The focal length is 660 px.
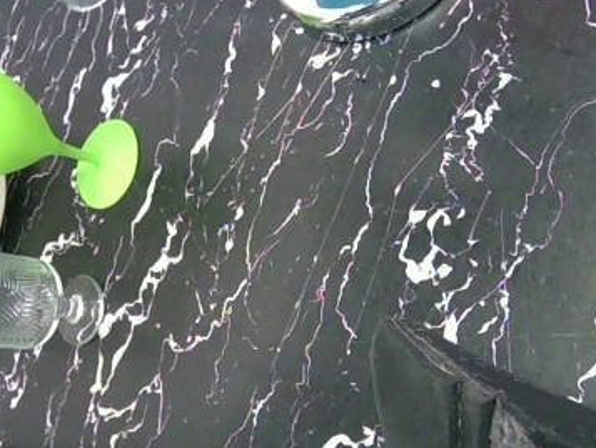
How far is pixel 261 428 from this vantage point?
393 millimetres

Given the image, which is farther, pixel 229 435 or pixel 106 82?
pixel 106 82

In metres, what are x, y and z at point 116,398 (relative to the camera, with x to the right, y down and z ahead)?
(-0.134, 0.129, 0.468)

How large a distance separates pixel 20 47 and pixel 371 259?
46.1 cm

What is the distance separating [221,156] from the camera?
1.493ft

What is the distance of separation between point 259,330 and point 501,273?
0.149 m

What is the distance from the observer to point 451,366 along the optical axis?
0.113 m

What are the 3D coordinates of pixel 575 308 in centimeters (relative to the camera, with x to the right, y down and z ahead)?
(12.4, 3.9, 31.3)

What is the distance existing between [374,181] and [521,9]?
0.374ft

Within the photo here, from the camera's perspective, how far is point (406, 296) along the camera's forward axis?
35.9 cm

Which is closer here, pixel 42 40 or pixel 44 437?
pixel 44 437

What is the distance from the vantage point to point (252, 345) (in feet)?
1.340

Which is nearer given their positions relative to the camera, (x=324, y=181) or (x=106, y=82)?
(x=324, y=181)

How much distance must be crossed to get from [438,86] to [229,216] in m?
0.155

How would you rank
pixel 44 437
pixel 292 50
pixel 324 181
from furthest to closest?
pixel 44 437
pixel 292 50
pixel 324 181

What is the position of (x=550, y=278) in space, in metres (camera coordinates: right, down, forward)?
(0.116, 0.026, 0.321)

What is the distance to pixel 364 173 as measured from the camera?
38.9 cm

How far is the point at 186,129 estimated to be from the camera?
48.0 cm

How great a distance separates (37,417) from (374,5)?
1.326 ft

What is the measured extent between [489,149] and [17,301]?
12.20 inches

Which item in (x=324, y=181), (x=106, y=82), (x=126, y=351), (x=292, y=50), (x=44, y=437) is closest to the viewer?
(x=324, y=181)

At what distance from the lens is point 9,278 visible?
423mm

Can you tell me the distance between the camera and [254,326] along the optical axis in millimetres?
411
